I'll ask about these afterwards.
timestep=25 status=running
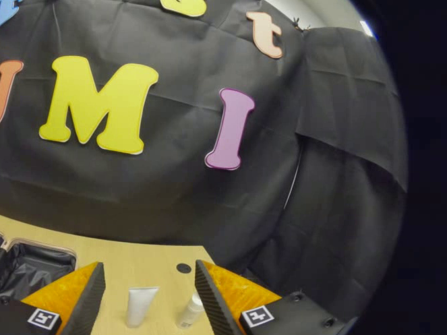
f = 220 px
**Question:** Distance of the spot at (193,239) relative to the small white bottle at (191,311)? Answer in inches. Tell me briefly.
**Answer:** Roughly 19 inches in a straight line.

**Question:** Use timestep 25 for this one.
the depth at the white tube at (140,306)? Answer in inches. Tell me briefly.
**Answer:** The depth is 13 inches.

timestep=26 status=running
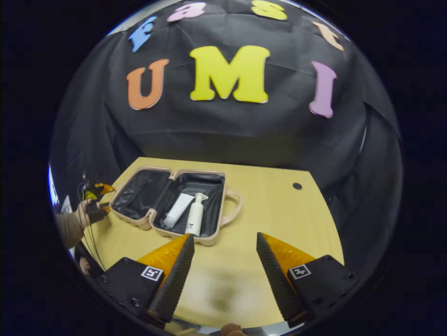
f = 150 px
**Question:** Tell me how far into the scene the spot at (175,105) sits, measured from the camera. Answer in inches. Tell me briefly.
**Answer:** The depth is 27 inches.

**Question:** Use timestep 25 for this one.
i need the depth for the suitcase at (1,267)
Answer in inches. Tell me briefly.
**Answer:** About 10 inches.

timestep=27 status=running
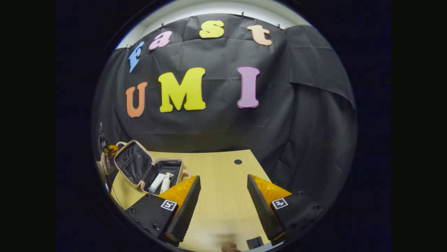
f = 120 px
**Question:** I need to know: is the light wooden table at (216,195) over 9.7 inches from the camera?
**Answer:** Yes

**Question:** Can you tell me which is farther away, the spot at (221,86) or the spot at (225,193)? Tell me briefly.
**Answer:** That would be the spot at (221,86).

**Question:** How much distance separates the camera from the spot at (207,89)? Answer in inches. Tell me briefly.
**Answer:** Around 27 inches.

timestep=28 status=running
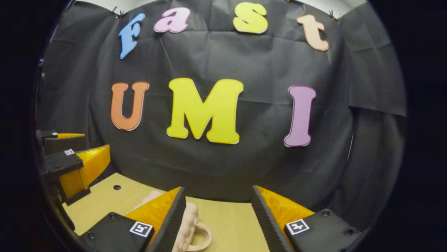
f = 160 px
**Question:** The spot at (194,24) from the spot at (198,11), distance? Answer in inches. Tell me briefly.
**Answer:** 5 inches

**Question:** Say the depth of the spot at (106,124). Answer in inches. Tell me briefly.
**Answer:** Its depth is about 33 inches.

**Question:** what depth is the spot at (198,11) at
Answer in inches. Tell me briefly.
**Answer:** Depth: 27 inches.

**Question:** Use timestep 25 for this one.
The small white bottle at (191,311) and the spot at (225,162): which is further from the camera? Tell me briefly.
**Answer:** The spot at (225,162) is deeper.

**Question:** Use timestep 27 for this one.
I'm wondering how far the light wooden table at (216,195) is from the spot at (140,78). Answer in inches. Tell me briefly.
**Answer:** My estimate is 39 inches.

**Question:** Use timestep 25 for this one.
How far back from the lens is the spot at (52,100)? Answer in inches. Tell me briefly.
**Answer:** It's about 20 inches away.

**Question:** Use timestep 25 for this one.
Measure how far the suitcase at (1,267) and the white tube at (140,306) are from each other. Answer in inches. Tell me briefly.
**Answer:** I'd say 14 inches.

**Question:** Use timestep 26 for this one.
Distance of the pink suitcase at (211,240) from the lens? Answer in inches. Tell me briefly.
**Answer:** Around 16 inches.

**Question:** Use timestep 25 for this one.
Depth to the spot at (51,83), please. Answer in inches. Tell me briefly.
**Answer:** Roughly 19 inches from the viewpoint.

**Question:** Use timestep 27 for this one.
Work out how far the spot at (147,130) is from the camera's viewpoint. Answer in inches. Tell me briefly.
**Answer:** It's roughly 30 inches from the lens.

